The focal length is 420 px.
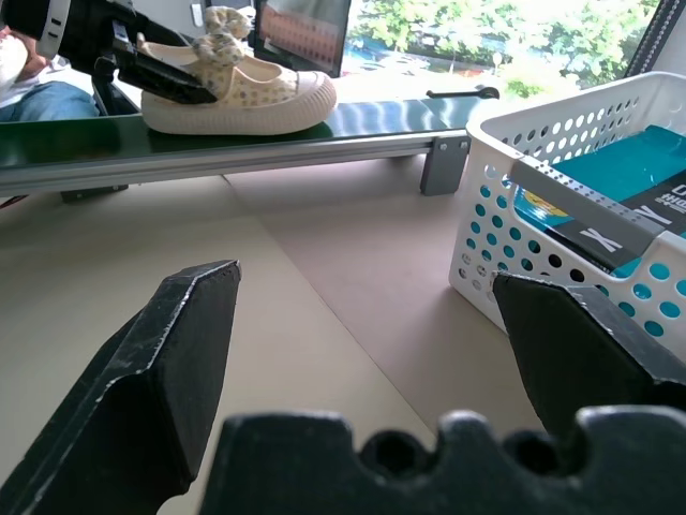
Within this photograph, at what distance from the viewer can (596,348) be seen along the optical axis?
6.7 centimetres

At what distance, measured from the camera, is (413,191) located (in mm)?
460

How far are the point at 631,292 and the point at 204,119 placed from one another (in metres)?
0.337

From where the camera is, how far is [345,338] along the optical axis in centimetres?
29.7

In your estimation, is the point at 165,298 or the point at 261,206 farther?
the point at 261,206

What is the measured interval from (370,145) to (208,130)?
0.150m

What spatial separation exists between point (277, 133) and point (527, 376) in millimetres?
343

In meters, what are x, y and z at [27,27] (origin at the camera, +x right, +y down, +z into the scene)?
(-0.235, -0.175, 0.313)

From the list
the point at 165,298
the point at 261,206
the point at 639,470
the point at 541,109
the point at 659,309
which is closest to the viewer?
the point at 639,470

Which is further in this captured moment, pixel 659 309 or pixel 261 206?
pixel 261 206

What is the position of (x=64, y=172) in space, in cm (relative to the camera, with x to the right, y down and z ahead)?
(-21.0, -6.6, 31.9)

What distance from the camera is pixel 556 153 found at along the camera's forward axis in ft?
1.114

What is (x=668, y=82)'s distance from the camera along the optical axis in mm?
368

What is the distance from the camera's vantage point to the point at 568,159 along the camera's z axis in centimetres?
35.1

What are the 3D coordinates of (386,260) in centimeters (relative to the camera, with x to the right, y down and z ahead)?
(4.1, 0.1, 36.5)

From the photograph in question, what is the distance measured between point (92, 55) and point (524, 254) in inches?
14.58

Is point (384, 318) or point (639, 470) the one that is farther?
point (384, 318)

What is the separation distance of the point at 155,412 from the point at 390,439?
34mm

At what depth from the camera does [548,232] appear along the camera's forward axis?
0.810 ft

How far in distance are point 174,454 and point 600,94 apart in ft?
1.296

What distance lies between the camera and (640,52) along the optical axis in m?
0.729

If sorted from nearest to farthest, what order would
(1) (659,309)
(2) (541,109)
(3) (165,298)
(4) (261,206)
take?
(3) (165,298)
(1) (659,309)
(2) (541,109)
(4) (261,206)

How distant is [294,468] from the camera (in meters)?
0.045
